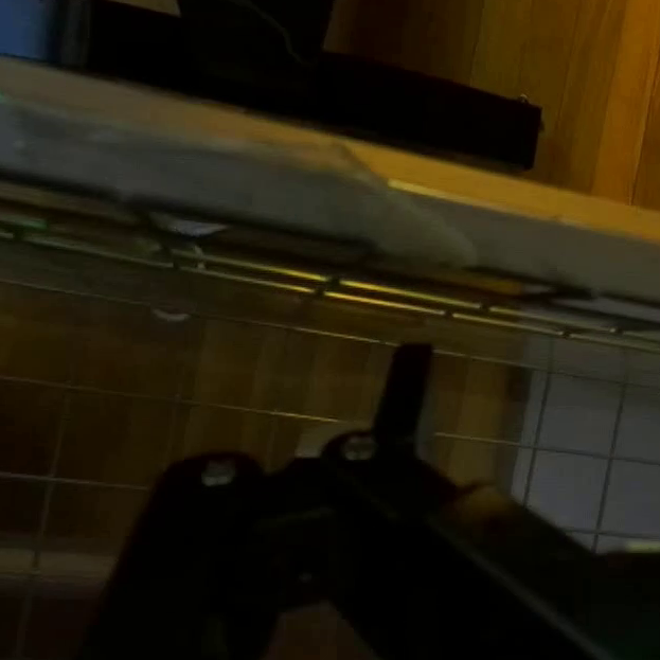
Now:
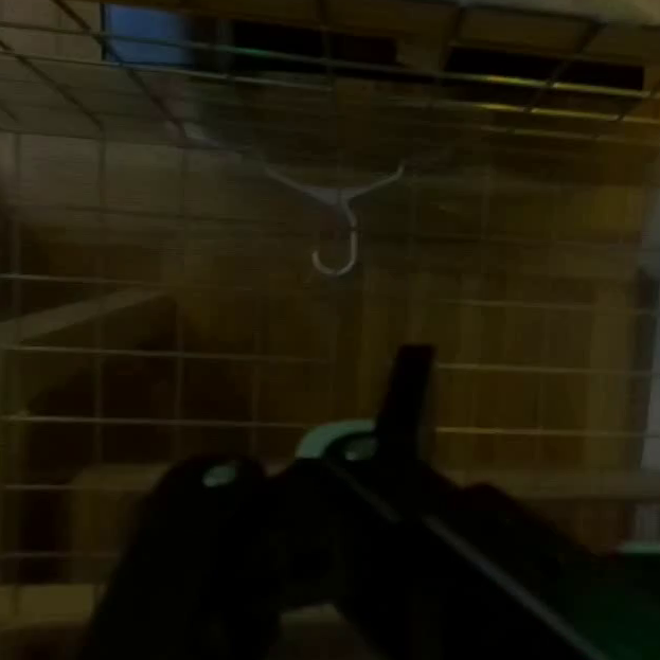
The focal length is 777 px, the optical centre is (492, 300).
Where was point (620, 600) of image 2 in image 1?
on the gripper
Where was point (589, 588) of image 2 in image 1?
on the gripper
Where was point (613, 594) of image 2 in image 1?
on the gripper
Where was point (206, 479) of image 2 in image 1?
on the gripper
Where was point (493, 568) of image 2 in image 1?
on the gripper
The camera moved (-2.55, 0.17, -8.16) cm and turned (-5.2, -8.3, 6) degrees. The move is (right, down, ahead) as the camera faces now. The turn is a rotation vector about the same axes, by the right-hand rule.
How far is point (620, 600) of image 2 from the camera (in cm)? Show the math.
Match in image 1: it moves with the camera, so can't triangulate
Depth ≈ 7.8 cm
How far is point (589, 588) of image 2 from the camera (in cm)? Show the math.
Match in image 1: it moves with the camera, so can't triangulate
Depth ≈ 8.1 cm
